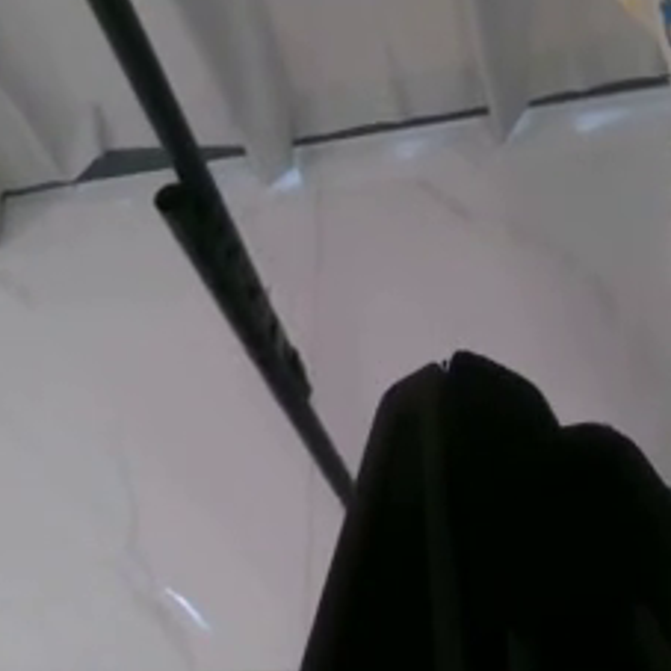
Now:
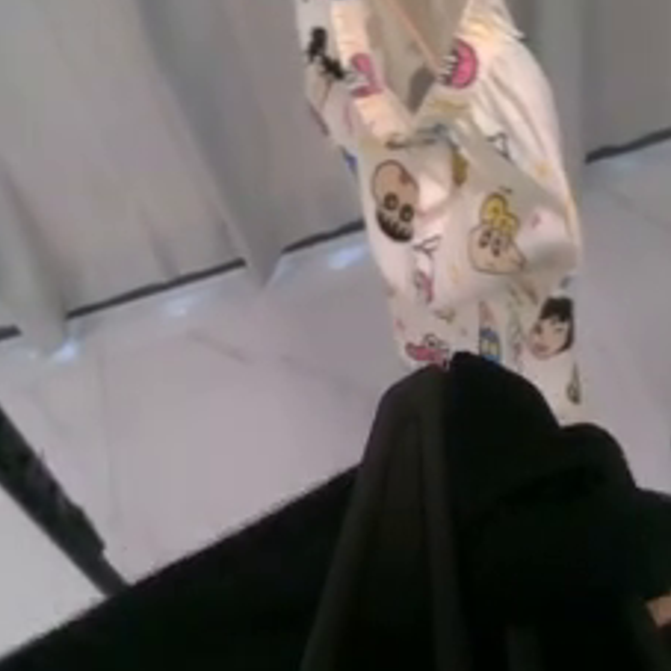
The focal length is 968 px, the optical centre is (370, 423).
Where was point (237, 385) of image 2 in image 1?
[457, 244]
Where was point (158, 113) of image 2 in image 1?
out of view
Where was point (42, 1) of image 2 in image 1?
out of view
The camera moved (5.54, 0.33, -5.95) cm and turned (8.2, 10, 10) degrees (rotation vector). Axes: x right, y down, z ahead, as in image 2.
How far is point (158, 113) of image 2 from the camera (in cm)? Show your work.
Match in image 1: out of view, so can't triangulate
Depth by eye ~ 141.0 cm
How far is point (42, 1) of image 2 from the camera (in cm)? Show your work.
Match in image 1: out of view, so can't triangulate
Depth by eye ~ 121.3 cm
